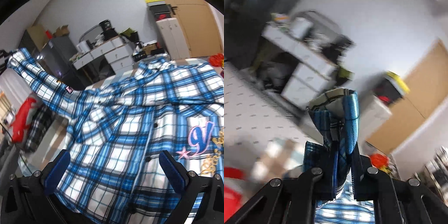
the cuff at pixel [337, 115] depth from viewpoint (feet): 0.4
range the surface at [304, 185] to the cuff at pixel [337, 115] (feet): 0.2
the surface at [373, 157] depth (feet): 5.9
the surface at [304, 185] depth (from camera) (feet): 0.2
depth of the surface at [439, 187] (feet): 3.1
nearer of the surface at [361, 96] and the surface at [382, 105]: surface at [382, 105]
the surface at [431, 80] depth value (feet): 5.6
